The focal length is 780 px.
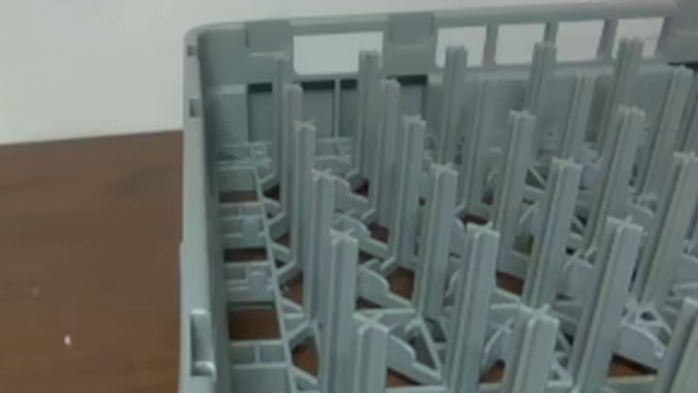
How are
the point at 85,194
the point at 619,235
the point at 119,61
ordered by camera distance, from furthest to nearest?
the point at 119,61 → the point at 85,194 → the point at 619,235

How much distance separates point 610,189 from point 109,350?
264 millimetres

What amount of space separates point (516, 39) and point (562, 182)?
0.23 m

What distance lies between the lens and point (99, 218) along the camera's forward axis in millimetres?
487

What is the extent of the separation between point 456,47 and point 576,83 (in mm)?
76

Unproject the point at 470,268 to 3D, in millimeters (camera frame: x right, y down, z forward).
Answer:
(45, 28, 316)

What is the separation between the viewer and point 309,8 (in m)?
0.60

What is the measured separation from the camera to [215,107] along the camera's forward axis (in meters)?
0.52

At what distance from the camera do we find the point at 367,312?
1.299 feet

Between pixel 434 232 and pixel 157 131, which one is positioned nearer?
pixel 434 232

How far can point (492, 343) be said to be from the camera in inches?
14.39

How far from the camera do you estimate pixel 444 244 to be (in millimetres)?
370

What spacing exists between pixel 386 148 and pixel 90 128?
0.844 feet

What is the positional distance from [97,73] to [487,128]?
285 mm

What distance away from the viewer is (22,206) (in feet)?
1.63

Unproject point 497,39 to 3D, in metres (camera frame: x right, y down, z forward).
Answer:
(0.094, -0.103, 0.557)

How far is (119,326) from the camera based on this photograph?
1.282 ft

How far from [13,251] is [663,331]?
13.72 inches

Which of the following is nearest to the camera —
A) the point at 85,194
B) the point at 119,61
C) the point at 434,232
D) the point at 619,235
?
the point at 619,235

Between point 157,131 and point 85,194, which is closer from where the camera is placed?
point 85,194

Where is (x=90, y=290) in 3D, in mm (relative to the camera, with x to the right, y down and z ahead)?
(-144, 52, 415)

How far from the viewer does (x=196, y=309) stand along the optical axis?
230mm
